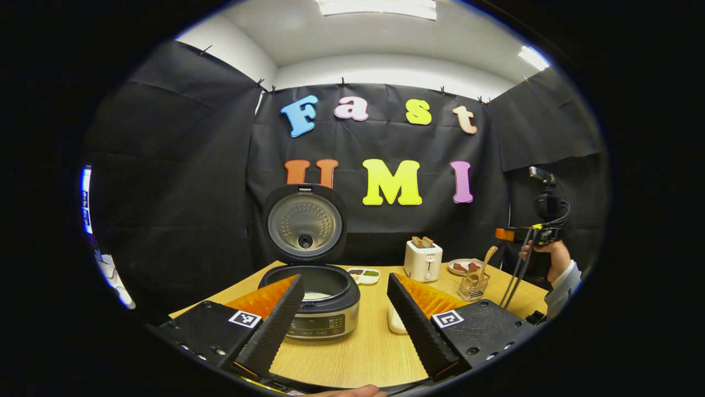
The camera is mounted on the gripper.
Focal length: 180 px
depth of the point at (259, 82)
Approximately 86.6 cm.

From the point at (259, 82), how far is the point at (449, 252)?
Approximately 178.8 cm.

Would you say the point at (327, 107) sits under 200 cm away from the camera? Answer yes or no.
Yes.

